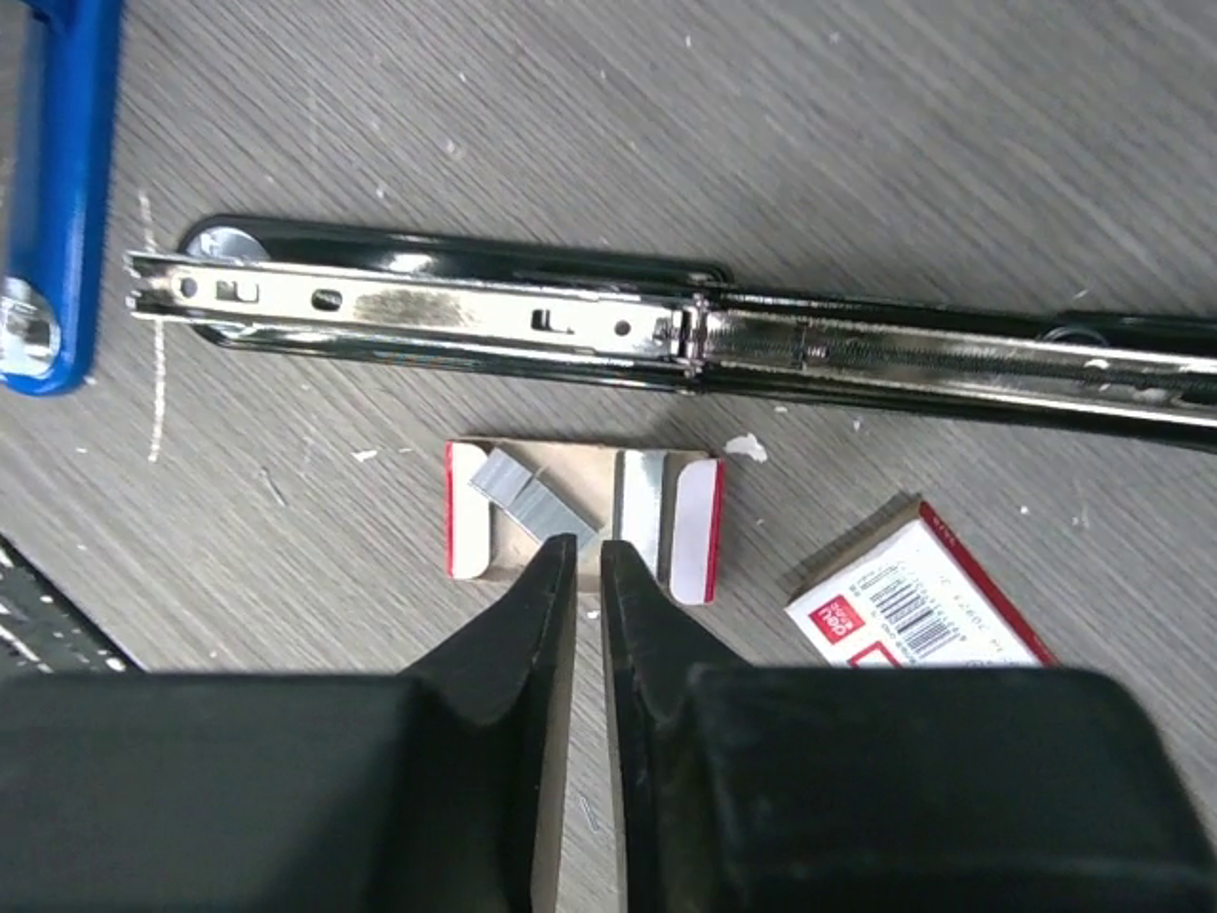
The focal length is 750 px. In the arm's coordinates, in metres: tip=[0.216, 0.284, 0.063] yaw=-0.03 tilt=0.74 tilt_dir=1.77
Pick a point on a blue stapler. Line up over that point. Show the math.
Blue stapler: at (69, 80)
Going straight down, the gripper lands at: (626, 505)
Offset right in the picture ≈ -0.149 m
Offset up in the picture ≈ 0.111 m
Picture right, in the arm's axes = (cos(yaw), sin(yaw)) = (cos(-0.03), sin(-0.03)) = (1.000, -0.030)
Picture up, in the arm's axes = (-sin(yaw), cos(yaw)) = (0.030, 1.000)
Move = offset right · picture right + offset up · picture up = -0.149 · (1.000, -0.030) + 0.111 · (0.030, 1.000) = (-0.146, 0.115) m
Target = tip + move = (0.216, 0.284) + (-0.146, 0.115) = (0.070, 0.399) m
Length of the move = √((-0.146)² + 0.115²) = 0.186 m
Lined up already (within 0.02 m)? 0.186 ≥ 0.02, so no
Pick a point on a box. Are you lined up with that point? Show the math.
Box: at (906, 598)
Going straight down, the gripper lands at: (626, 505)
Offset right in the picture ≈ 0.069 m
Offset up in the picture ≈ -0.019 m
Picture right, in the arm's axes = (cos(yaw), sin(yaw)) = (cos(-0.03), sin(-0.03)) = (1.000, -0.030)
Picture up, in the arm's axes = (-sin(yaw), cos(yaw)) = (0.030, 1.000)
Move = offset right · picture right + offset up · picture up = 0.069 · (1.000, -0.030) + (-0.019) · (0.030, 1.000) = (0.068, -0.021) m
Target = tip + move = (0.216, 0.284) + (0.068, -0.021) = (0.284, 0.263) m
Length of the move = √(0.068² + (-0.021)²) = 0.071 m
Lined up (within 0.02 m)? 0.071 ≥ 0.02, so no
